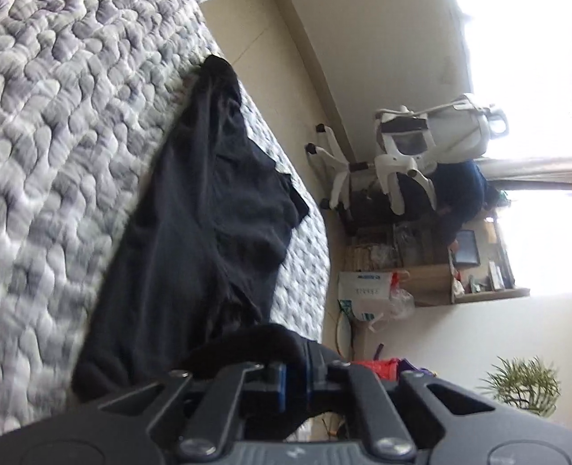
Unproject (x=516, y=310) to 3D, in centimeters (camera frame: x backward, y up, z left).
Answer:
(-174.5, -46.0, -149.4)

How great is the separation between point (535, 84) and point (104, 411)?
2714mm

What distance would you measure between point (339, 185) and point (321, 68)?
0.84 metres

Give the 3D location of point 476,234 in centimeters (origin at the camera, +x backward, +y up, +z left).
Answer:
(-234.4, 2.1, -150.2)

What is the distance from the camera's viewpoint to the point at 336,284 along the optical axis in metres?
2.01

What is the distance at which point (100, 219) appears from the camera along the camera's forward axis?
0.19 metres

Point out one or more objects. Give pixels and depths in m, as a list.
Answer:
- green plant (522,385): 1.193 m
- grey-and-white quilted bedcover (32,134): 0.140 m
- black garment (201,224): 0.275 m
- white office chair (412,148): 1.666 m

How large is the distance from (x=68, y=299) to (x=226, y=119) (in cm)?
22.6

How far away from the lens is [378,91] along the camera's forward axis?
211.9 centimetres

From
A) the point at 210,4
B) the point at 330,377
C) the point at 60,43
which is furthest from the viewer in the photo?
the point at 210,4

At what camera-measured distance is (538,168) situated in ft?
6.43

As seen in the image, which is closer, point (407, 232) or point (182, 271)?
point (182, 271)

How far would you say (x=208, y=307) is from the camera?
10.41 inches

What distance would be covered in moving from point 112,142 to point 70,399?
166mm

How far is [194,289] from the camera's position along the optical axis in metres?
0.26

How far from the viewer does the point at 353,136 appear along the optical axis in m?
2.42

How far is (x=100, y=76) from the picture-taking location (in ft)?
0.60
